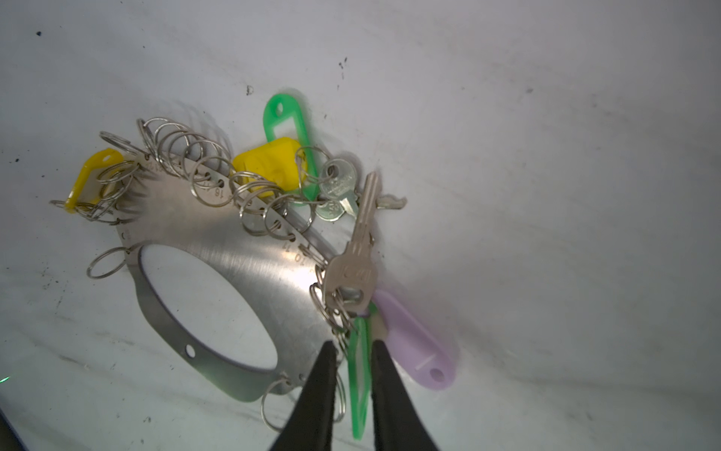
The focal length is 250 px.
### For 'the gripper does not have the yellow tag seen at (86, 188) on its ___ side' to be accurate in the camera view, which word goes in the blank, right or left?
right

### Someone named the side of the yellow tag seen at (86, 188) that the green key tag seen at (281, 107) is on and got it right. Which side did they name, left or right?
right

